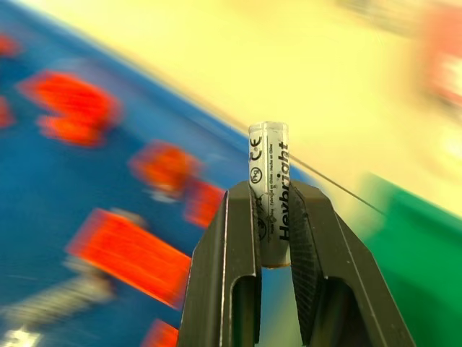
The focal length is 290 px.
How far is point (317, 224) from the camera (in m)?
0.068
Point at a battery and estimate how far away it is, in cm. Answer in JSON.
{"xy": [268, 192], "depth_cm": 9.0}
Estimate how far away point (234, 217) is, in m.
0.071
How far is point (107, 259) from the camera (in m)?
0.167
